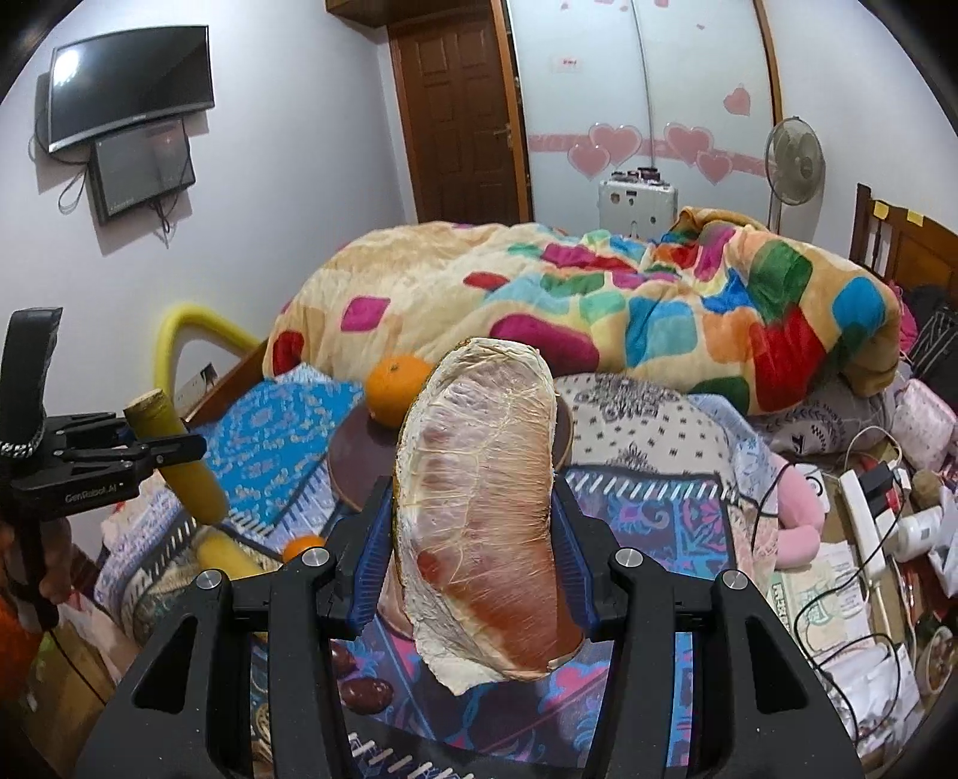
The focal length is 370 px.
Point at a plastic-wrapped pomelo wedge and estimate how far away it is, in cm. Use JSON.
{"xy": [484, 601], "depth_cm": 9.2}
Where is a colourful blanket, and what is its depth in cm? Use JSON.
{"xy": [740, 312], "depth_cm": 46.5}
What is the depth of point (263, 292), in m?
1.419
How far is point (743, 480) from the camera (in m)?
0.343
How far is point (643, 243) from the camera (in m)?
0.937
